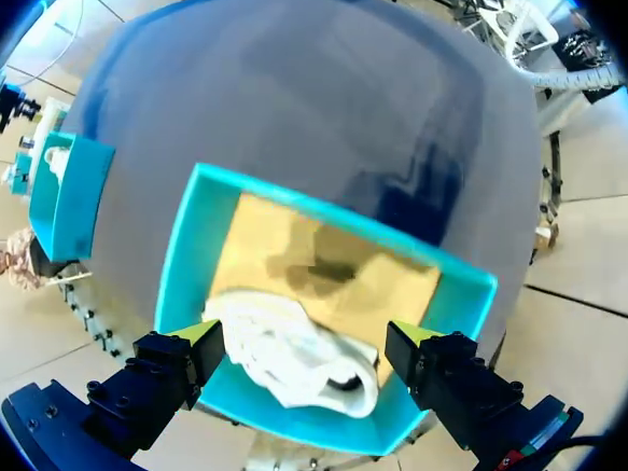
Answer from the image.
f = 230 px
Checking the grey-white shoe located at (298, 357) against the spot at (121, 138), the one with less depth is the grey-white shoe located at (298, 357).
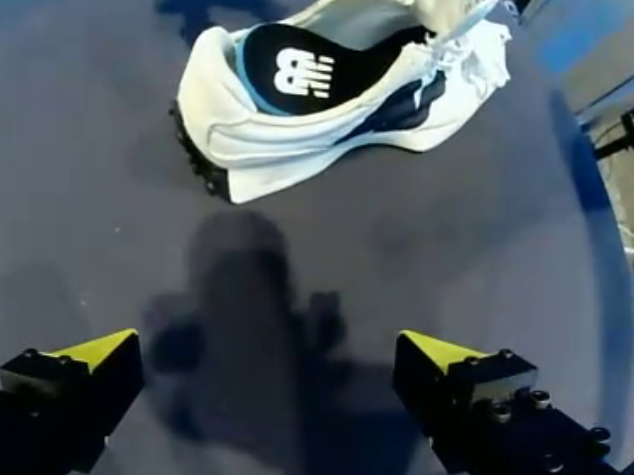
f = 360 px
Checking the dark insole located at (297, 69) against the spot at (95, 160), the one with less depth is the dark insole located at (297, 69).
